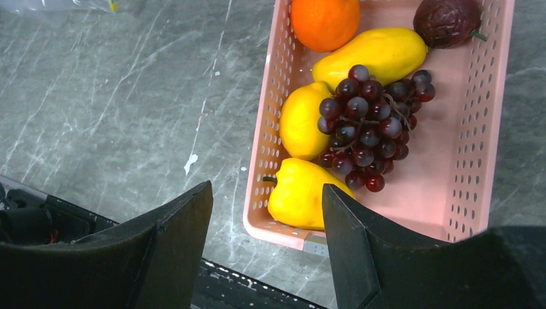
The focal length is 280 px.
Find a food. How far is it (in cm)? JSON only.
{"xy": [324, 19], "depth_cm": 27.9}
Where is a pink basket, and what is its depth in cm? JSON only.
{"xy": [434, 196], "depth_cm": 30.6}
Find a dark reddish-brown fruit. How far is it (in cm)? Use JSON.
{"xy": [446, 19], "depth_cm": 26.8}
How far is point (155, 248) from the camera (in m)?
0.08
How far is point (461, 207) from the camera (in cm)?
26.2
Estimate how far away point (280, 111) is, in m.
0.33
